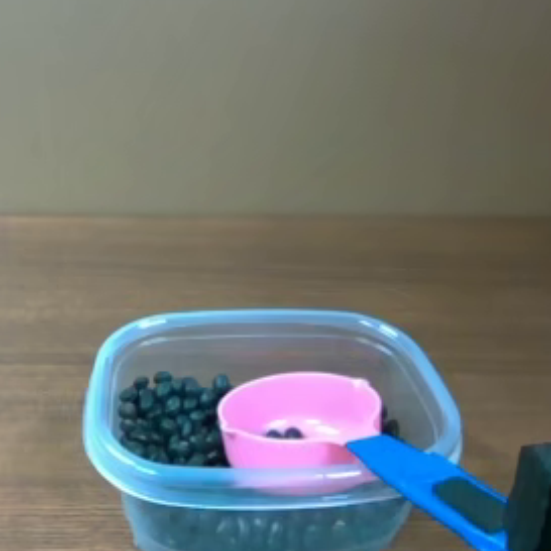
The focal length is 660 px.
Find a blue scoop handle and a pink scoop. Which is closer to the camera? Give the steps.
Blue scoop handle: at (463, 503), depth ≈ 21.2 cm
Pink scoop: at (327, 404), depth ≈ 32.4 cm
Depths: 21.2 < 32.4
Closer to the camera: blue scoop handle
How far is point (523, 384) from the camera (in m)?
0.420
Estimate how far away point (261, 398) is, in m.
0.323
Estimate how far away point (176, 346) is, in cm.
34.1
